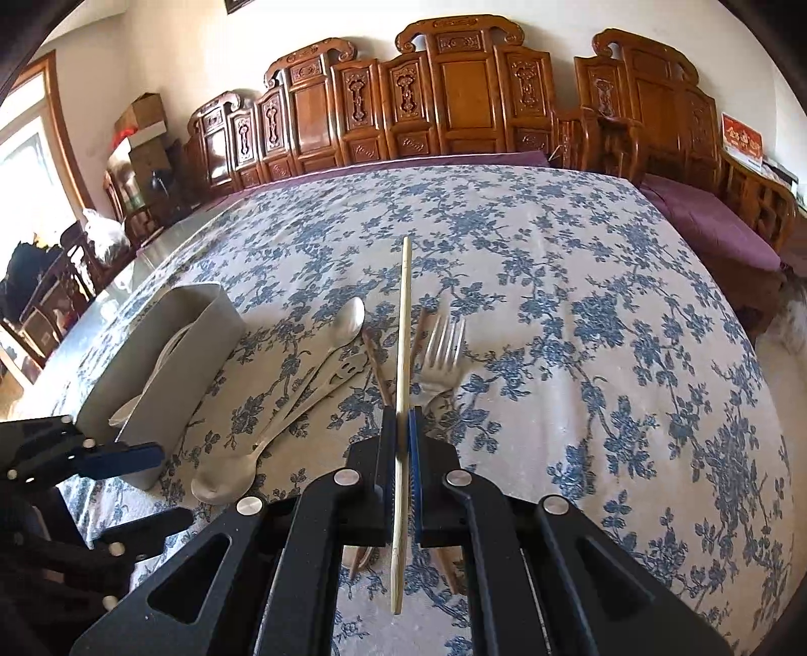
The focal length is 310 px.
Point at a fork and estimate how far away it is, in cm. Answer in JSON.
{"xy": [441, 374], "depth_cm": 21.3}
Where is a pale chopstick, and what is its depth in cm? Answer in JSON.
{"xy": [402, 395], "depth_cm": 12.9}
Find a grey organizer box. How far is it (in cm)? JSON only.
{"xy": [166, 406], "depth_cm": 19.6}
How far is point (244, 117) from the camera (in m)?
1.194
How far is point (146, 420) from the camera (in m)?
0.174
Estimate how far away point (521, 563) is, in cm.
4.7
